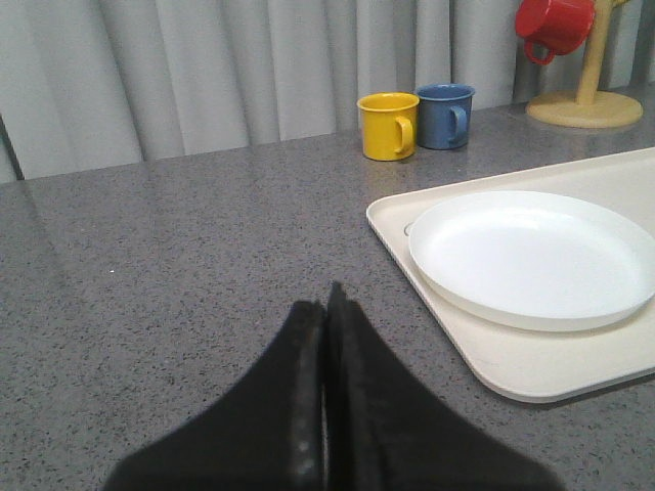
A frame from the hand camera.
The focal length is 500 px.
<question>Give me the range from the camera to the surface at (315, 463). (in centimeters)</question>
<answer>Approx. 6.2 centimeters.</answer>
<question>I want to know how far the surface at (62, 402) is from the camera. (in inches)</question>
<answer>Approx. 12.5 inches.</answer>
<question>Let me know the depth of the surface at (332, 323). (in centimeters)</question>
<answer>Approx. 11.4 centimeters.</answer>
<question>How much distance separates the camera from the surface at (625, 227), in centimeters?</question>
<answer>Approx. 41.0 centimeters.</answer>
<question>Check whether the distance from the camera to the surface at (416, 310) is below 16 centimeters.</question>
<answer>No.</answer>
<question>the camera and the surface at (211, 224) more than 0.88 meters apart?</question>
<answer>No.</answer>
